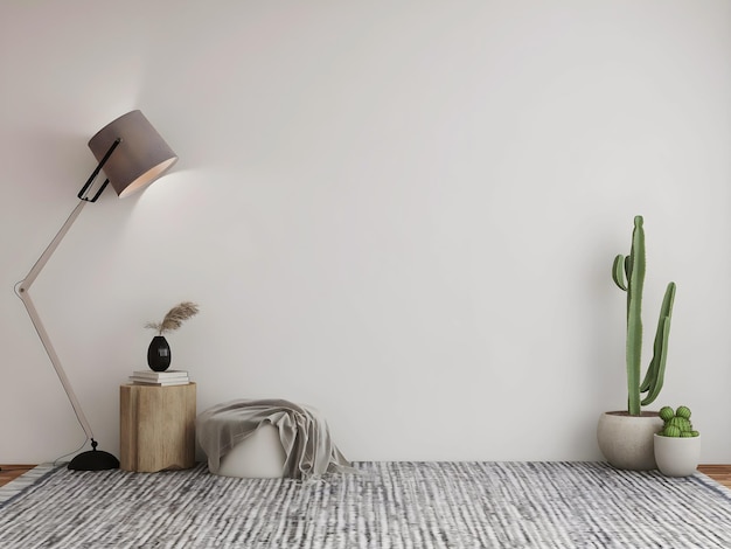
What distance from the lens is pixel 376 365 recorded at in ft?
14.2

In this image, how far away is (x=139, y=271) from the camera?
14.3 feet

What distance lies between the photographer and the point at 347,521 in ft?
10.3

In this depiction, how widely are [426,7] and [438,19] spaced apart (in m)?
0.09

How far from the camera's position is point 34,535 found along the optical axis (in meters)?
2.96

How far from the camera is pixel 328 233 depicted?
4.36 m

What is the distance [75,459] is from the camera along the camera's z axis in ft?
13.5

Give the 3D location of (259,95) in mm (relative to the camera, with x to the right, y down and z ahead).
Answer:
(-564, -956, 4402)

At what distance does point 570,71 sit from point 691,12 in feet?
2.37

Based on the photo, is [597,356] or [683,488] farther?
[597,356]

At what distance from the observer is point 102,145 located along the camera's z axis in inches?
163

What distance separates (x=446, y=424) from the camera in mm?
4316

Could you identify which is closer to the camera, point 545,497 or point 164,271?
point 545,497

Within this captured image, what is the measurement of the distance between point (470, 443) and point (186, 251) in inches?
70.9

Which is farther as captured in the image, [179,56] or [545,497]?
[179,56]

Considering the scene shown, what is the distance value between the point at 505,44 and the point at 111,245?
2352mm

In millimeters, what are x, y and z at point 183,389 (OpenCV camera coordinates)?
(-894, 567, 4066)

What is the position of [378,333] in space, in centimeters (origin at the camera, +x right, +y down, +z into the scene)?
(7, 31, 434)

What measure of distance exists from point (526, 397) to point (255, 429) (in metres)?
1.44

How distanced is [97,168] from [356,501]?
6.73ft

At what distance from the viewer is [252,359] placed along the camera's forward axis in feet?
14.2
